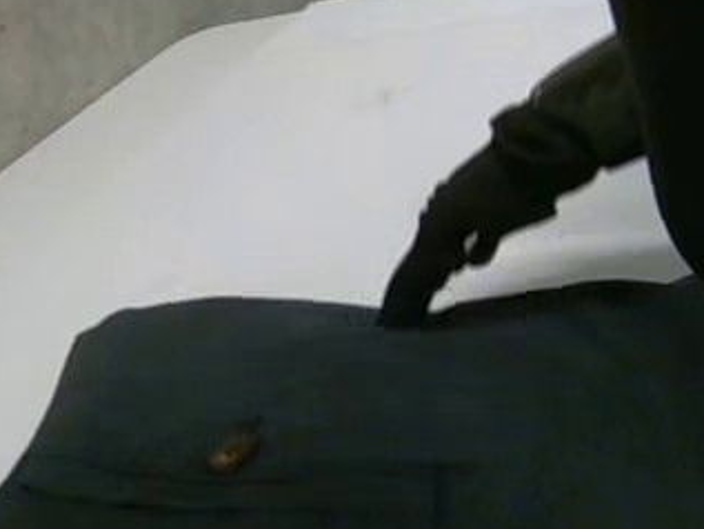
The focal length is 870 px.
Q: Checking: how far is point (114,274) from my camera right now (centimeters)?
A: roughly 50.3 centimeters
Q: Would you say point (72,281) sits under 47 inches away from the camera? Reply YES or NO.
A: YES
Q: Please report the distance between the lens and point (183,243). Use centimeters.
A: roughly 50.9 centimeters
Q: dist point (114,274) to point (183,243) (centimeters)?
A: roughly 4.4 centimeters
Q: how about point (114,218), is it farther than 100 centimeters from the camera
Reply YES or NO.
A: NO
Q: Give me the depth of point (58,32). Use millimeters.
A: roughly 826 millimeters
